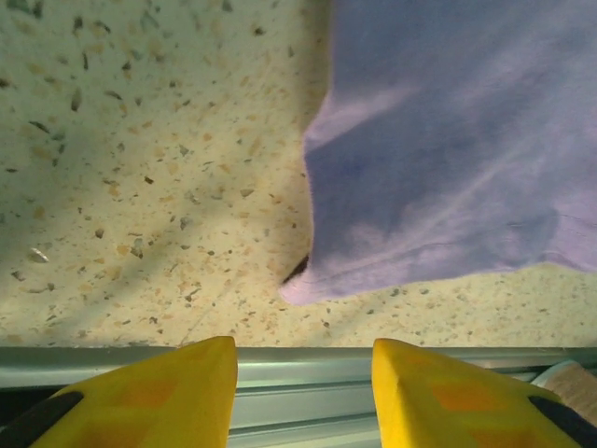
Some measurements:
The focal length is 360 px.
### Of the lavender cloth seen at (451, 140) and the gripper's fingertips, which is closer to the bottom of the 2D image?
the gripper's fingertips

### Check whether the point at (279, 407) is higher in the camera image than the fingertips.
no

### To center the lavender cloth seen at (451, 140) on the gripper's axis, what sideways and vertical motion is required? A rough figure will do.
0.05 m to the right, 0.04 m up

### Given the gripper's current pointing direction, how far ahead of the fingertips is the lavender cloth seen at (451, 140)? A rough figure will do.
0.05 m

